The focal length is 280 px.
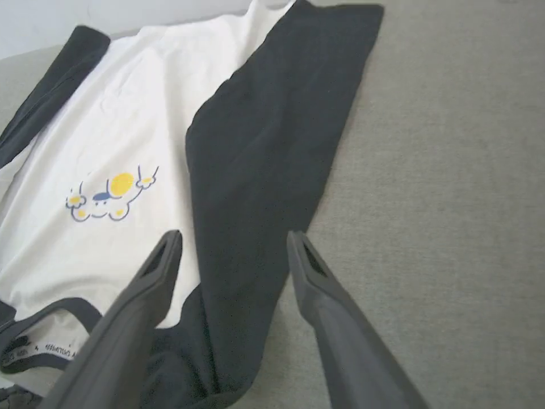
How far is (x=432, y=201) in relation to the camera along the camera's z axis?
0.176 meters

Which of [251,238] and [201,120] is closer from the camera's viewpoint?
[251,238]

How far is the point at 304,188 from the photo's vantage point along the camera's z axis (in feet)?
0.615

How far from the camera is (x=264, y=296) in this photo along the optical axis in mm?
164

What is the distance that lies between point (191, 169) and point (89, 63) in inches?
8.73

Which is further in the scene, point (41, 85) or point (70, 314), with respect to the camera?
point (41, 85)

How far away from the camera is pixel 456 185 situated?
0.179m

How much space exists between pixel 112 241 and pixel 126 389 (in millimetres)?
156

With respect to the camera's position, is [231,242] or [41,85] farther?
[41,85]

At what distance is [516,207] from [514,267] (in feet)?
0.115

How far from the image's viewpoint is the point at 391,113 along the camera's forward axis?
0.677ft

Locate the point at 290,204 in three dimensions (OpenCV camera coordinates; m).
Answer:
(0.011, 0.000, 0.184)

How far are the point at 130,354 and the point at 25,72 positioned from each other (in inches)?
17.47

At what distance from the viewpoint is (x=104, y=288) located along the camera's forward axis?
0.177 m

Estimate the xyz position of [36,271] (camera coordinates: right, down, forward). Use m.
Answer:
(-0.180, 0.051, 0.190)

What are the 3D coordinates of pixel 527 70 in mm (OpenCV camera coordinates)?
(178, -94, 211)

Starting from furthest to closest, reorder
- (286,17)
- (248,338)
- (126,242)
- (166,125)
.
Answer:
1. (286,17)
2. (166,125)
3. (126,242)
4. (248,338)

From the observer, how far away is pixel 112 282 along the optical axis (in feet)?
0.582

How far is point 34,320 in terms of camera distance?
0.560ft

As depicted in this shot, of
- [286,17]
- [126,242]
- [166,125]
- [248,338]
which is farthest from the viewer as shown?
[286,17]

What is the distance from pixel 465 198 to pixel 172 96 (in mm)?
230

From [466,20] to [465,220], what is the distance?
0.598 ft

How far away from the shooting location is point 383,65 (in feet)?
0.754
